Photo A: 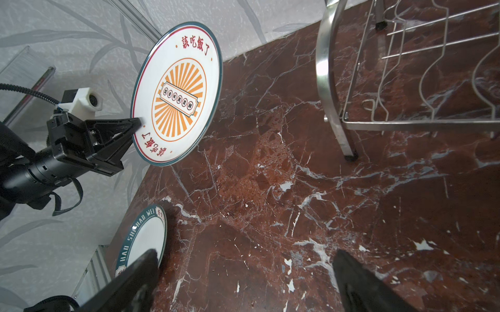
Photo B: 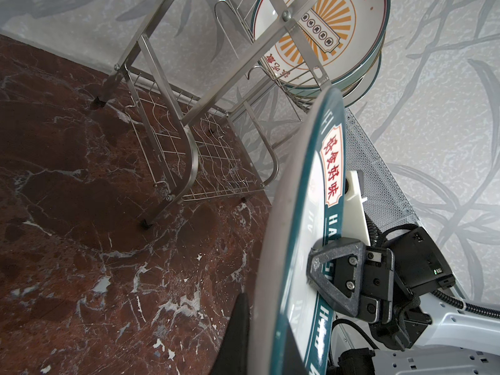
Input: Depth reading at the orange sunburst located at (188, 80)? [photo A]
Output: 10.2in
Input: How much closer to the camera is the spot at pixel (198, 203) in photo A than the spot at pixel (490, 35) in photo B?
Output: 4.7in
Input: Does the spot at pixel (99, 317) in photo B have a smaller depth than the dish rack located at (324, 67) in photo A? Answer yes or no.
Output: No
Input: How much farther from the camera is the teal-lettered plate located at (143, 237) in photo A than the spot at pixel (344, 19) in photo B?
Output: 5.7in
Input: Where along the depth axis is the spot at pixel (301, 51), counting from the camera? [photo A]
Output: 15.6in
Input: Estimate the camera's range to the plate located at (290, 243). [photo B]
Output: 2.7in
